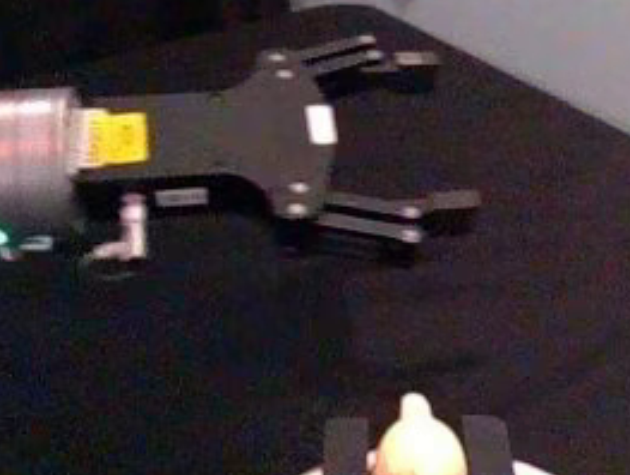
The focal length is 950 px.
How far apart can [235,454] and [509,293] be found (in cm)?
16.5

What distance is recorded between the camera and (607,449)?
15.22 inches

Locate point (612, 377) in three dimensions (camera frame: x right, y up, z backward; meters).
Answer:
(0.133, -0.062, -0.421)

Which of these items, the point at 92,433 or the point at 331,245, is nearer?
the point at 331,245

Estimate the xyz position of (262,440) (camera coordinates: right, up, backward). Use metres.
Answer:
(-0.022, -0.085, -0.410)

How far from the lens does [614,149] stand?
1.946 feet

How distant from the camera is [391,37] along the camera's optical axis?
80.0 cm

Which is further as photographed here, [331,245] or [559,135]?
[559,135]

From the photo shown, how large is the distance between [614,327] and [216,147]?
0.22 metres

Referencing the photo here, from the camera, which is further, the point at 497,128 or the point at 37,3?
the point at 37,3

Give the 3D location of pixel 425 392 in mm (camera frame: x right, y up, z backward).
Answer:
(50, -68, -427)

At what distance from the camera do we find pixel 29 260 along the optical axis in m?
0.54

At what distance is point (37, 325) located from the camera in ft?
1.60

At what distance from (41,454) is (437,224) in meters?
0.20

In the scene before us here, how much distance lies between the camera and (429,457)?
5.78 inches

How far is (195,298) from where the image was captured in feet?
1.65

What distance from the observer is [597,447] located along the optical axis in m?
0.39

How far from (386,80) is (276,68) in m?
0.05

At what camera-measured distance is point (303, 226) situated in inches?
13.42

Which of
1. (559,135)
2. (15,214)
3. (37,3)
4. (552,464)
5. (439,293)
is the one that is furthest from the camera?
(37,3)

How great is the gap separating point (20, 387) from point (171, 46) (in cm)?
44.4

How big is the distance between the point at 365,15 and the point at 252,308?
1.441 ft

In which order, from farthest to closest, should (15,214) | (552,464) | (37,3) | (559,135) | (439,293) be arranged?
(37,3)
(559,135)
(439,293)
(552,464)
(15,214)
